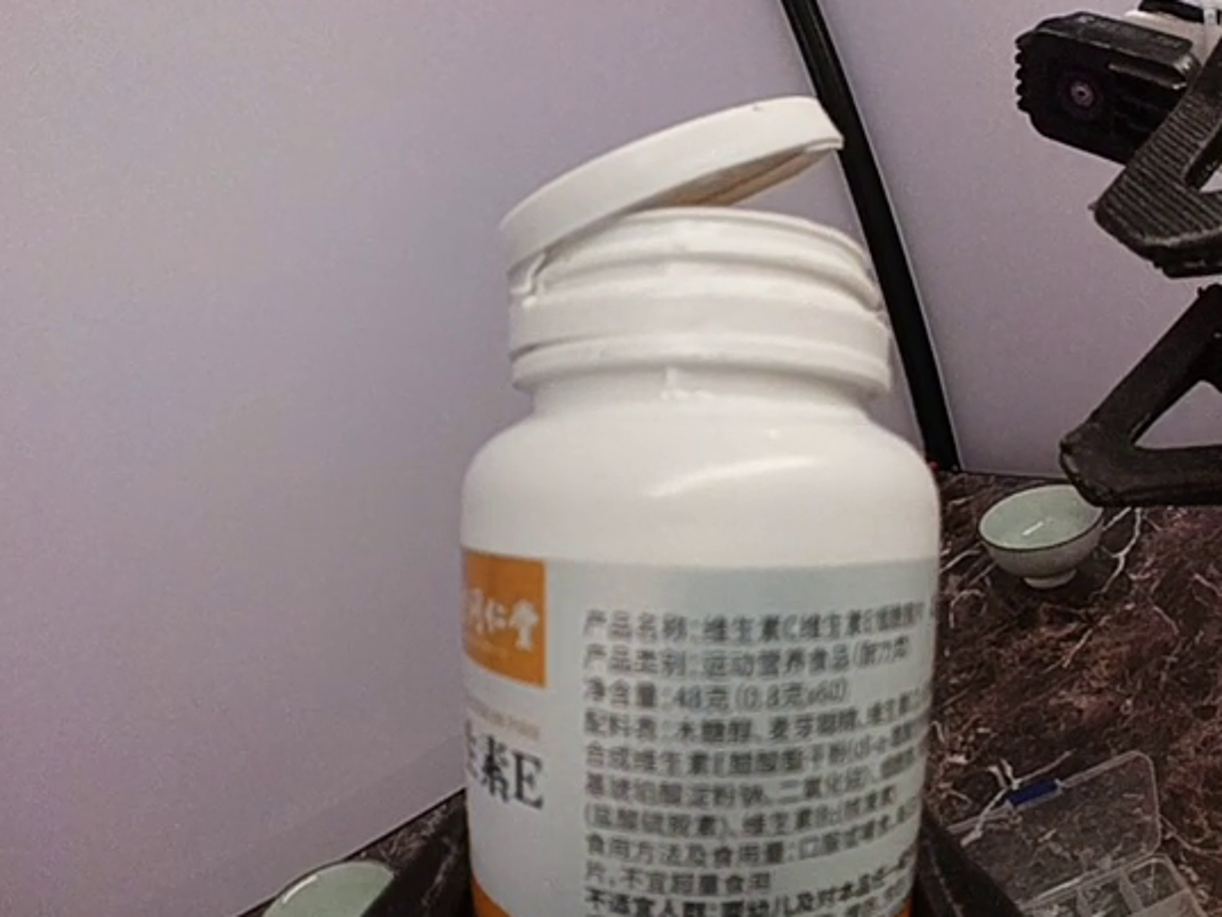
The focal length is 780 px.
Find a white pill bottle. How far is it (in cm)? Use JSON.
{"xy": [702, 542], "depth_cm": 5.8}
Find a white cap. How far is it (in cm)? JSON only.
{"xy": [717, 160], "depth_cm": 6.7}
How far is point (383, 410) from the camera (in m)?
0.62
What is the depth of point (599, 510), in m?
0.06
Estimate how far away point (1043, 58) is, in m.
0.18
